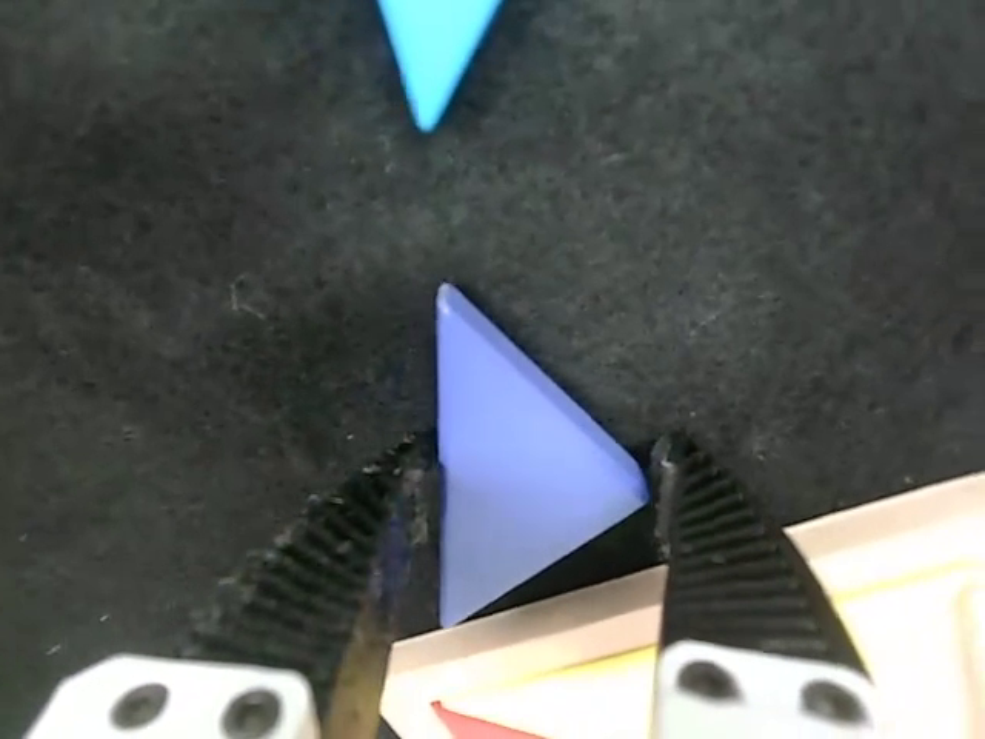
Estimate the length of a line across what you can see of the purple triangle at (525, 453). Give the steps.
Real size ≈ 3.0 cm
Endpoints: (439, 455), (627, 452)
Apparent size = sqrt((627 - 439)^2 + (455 - 452)^2) = 188 px
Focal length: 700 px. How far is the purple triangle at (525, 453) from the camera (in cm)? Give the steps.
Distance = focal length * real size / apparent size = 700 * 3.0 / 188 = 11.2 cm
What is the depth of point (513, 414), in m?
0.106
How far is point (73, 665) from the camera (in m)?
0.145
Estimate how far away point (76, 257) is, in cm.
10.0
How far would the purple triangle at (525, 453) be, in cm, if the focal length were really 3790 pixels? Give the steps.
Distance = focal length * real size / apparent size = 3790 * 3.0 / 188 = 60.5 cm
